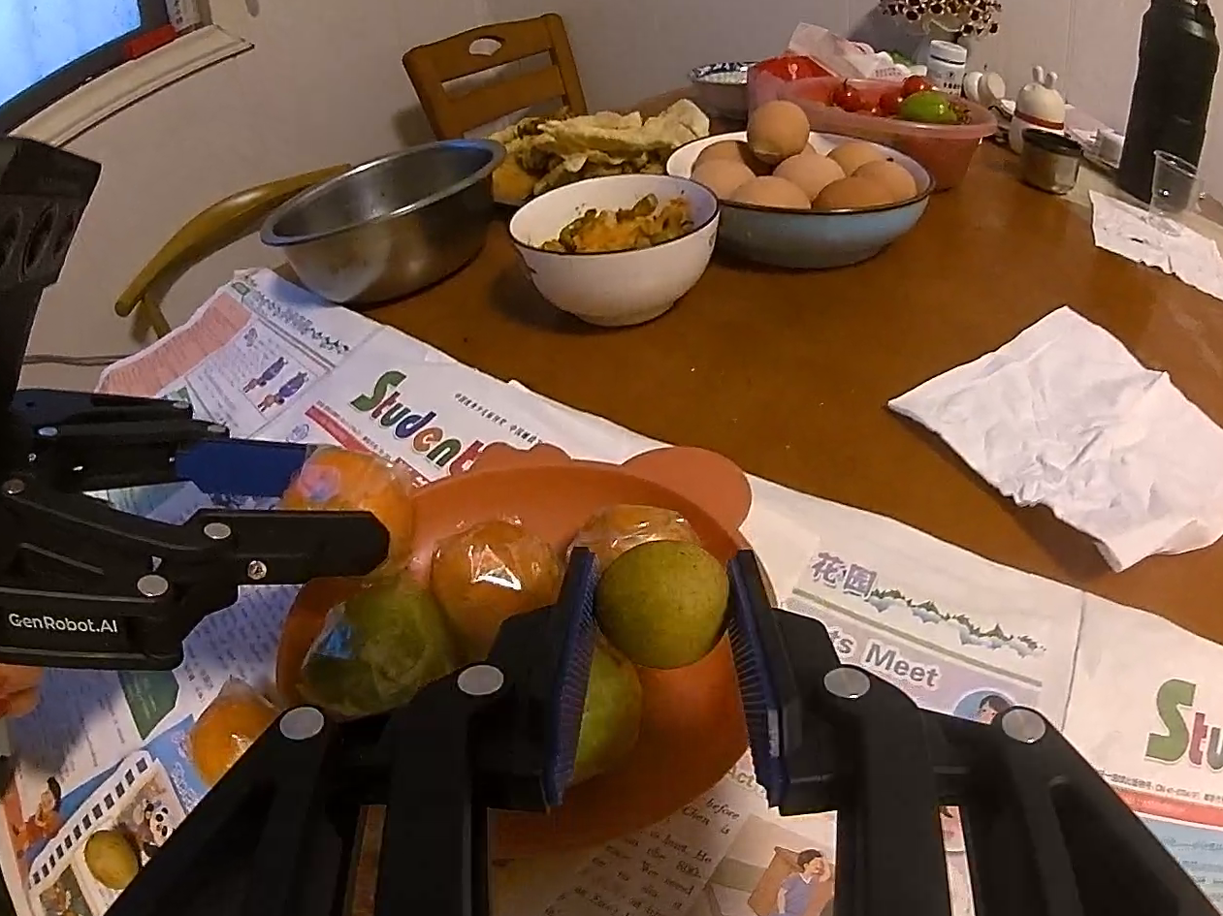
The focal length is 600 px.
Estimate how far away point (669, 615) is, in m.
0.104
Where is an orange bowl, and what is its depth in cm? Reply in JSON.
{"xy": [692, 712], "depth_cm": 15.6}
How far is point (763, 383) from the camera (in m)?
0.281
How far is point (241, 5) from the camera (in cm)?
65.4
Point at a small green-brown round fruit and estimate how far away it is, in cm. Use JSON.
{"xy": [659, 598], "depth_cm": 10.5}
